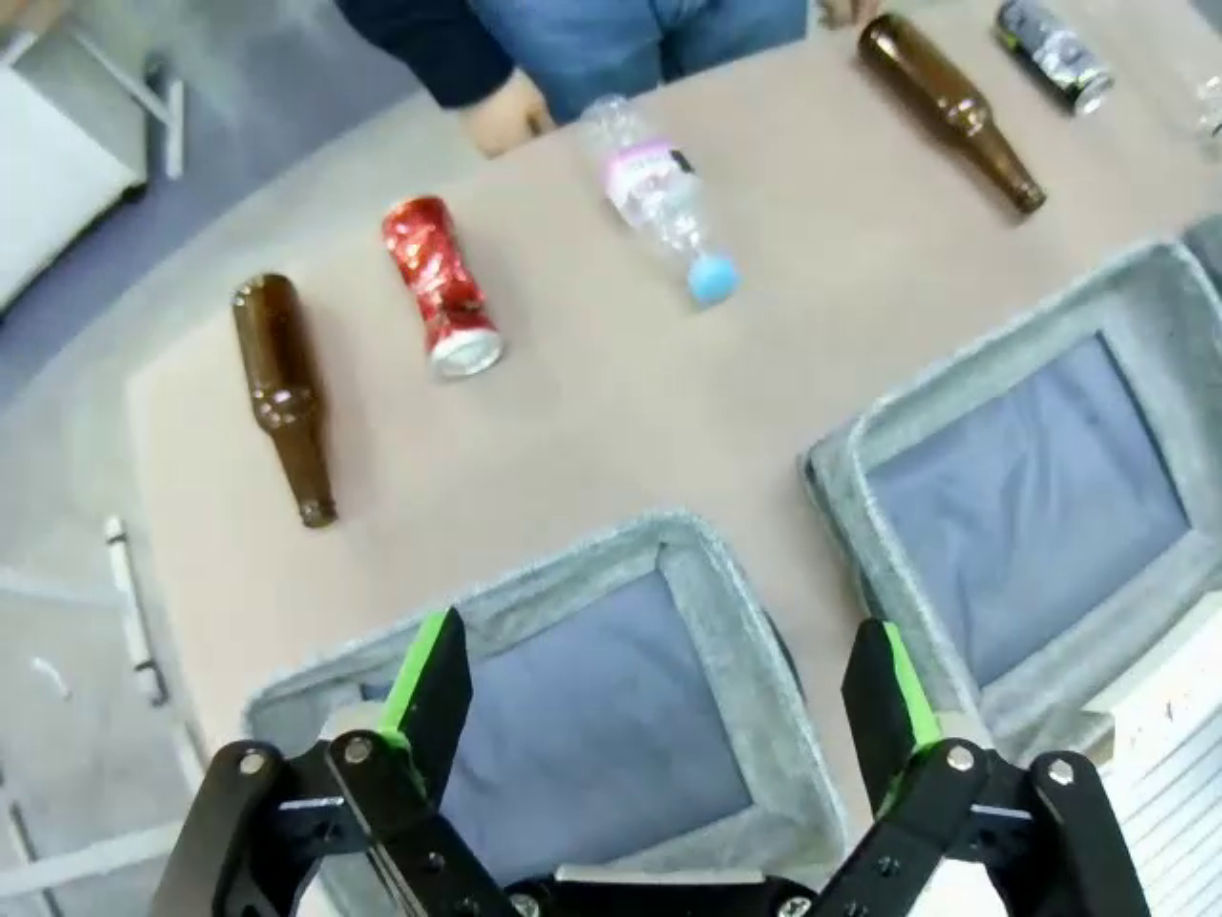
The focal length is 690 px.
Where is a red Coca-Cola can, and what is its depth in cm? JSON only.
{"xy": [464, 344], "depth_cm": 43.6}
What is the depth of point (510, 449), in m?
0.462
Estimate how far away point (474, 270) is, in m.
0.495
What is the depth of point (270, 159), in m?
1.931
